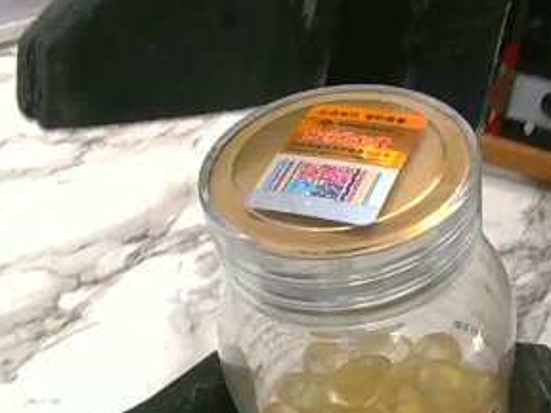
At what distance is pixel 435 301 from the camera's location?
10.2 cm

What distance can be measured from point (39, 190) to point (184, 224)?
0.078m

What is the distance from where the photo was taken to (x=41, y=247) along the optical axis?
388mm

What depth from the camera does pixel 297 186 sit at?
0.099 meters

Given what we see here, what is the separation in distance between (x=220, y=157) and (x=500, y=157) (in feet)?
1.321

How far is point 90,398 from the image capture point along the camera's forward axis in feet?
1.037

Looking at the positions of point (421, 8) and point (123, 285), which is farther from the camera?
point (123, 285)

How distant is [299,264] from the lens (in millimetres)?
94

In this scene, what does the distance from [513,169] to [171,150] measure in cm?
21.7

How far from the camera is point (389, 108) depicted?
0.109m

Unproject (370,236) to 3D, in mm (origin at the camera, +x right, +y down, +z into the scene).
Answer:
(12, 4, 91)

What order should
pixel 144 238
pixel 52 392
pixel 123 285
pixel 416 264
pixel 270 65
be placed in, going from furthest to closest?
pixel 144 238, pixel 123 285, pixel 52 392, pixel 270 65, pixel 416 264

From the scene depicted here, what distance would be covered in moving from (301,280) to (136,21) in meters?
0.053

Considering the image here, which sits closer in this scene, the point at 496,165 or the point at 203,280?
the point at 203,280

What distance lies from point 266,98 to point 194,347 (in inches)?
8.27

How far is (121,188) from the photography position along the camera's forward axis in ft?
1.421

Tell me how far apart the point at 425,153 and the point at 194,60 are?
5.2cm

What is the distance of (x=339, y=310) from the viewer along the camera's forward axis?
98 mm

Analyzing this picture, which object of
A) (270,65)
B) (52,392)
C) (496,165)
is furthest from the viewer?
(496,165)

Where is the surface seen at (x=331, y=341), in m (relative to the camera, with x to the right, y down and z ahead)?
(0.008, 0.019, 0.103)

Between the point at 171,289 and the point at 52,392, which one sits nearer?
the point at 52,392

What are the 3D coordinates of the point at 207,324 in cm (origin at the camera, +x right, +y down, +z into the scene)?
(-3.1, 5.5, 35.7)

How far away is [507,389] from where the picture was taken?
0.394ft
